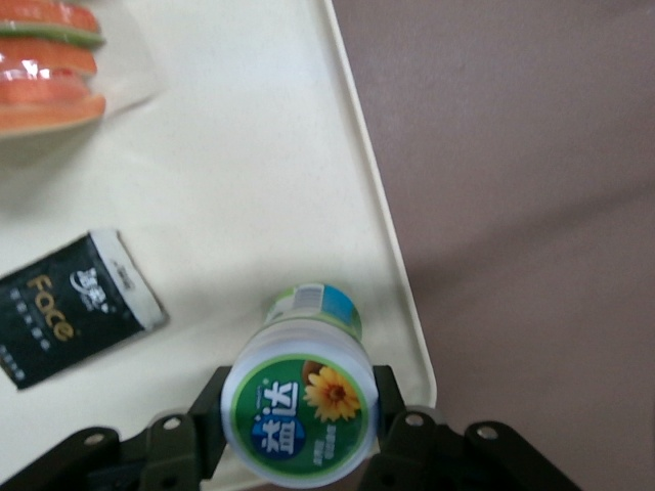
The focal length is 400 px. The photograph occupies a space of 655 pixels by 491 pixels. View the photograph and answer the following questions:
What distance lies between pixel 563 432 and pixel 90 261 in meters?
0.26

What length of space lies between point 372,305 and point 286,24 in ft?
0.48

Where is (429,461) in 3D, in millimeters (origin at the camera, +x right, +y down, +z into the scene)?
(21, 47, 86)

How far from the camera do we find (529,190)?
201 millimetres

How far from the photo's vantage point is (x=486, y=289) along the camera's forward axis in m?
0.21

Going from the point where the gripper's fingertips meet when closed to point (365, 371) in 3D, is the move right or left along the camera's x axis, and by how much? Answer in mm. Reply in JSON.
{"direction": "right", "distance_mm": 21}

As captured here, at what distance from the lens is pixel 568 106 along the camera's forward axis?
0.20 m

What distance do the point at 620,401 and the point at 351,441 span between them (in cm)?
17.3

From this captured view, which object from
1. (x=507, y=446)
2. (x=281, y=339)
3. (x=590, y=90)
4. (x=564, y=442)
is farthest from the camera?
(x=564, y=442)

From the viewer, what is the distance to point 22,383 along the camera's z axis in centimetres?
18.8

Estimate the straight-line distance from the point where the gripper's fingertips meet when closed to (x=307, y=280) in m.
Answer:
0.06

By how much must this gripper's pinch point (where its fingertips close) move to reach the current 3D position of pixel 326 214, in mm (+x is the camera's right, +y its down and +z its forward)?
(7, -70, 47)

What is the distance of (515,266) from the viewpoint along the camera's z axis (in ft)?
0.68

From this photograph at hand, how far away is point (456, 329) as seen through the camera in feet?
0.69

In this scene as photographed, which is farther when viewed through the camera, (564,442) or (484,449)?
(564,442)

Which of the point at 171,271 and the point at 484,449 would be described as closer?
the point at 484,449

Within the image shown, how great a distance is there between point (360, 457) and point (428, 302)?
0.10m

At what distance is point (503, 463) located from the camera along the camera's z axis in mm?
87

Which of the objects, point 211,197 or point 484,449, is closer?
point 484,449

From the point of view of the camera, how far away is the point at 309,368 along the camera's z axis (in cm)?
13.0

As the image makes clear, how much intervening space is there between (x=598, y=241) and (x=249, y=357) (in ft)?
0.61

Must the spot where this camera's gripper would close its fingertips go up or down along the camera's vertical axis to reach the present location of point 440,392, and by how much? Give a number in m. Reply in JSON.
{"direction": "down", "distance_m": 0.027}

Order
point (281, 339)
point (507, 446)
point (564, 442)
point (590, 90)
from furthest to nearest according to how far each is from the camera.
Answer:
1. point (564, 442)
2. point (590, 90)
3. point (281, 339)
4. point (507, 446)

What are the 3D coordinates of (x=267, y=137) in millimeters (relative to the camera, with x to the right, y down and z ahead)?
(-32, -55, 198)

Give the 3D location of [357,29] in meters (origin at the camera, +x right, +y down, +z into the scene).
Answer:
(0.013, -0.107, 0.193)

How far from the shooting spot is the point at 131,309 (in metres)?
0.18

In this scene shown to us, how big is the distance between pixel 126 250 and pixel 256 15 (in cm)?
13.6
